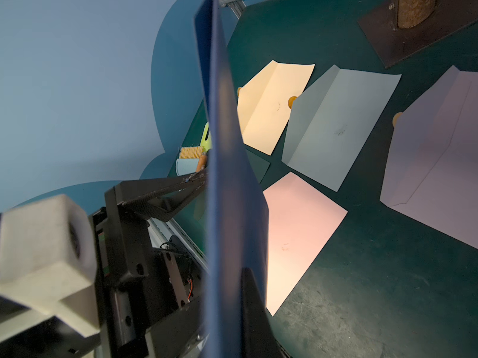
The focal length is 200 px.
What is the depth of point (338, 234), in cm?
34.1
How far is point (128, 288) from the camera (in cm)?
13.7
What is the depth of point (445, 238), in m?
0.27
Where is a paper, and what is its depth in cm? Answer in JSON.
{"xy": [337, 109], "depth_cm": 40.3}
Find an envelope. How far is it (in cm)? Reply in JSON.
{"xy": [451, 183], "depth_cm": 27.7}
